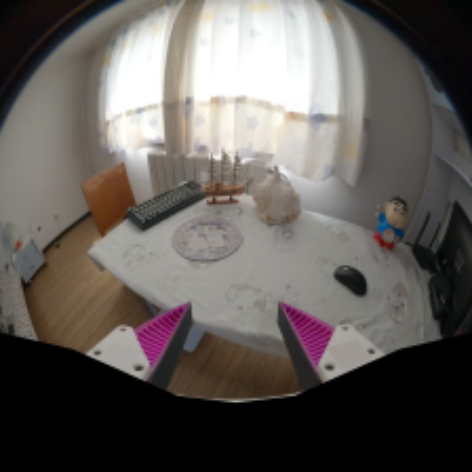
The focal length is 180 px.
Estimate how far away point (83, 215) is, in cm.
186.0
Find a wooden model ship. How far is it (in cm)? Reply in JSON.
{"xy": [222, 186], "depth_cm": 72.4}
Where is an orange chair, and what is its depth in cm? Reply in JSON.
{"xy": [108, 201], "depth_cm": 94.3}
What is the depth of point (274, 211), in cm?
65.8
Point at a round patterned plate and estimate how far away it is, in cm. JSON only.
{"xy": [207, 239], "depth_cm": 58.6}
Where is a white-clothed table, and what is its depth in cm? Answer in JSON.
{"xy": [253, 285], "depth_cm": 46.0}
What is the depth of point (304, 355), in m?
0.08
